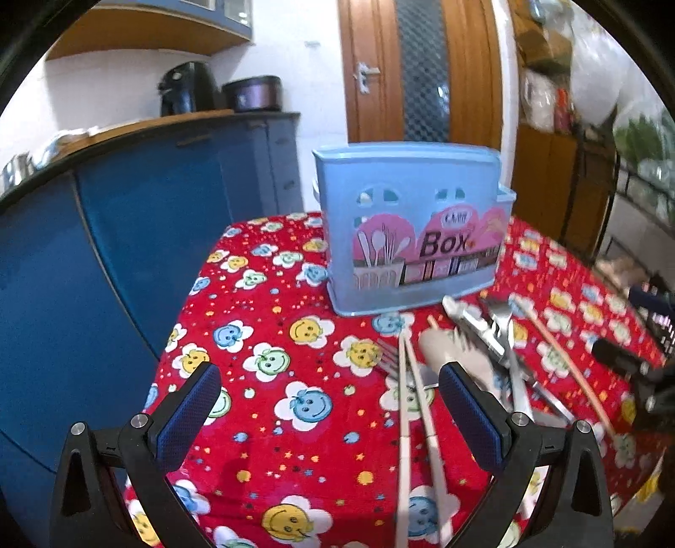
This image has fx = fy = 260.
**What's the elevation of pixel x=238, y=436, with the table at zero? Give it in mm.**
0

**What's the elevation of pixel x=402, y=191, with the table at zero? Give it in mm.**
113

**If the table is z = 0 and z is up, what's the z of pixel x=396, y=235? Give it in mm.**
77

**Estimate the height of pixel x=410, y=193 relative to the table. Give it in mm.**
111

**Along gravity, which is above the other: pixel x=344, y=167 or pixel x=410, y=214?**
pixel x=344, y=167

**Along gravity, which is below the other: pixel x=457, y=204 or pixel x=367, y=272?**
pixel x=367, y=272

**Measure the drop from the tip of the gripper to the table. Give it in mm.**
59

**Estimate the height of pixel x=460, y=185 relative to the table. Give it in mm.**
116

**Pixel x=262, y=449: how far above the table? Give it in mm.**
0

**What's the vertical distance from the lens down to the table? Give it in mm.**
165

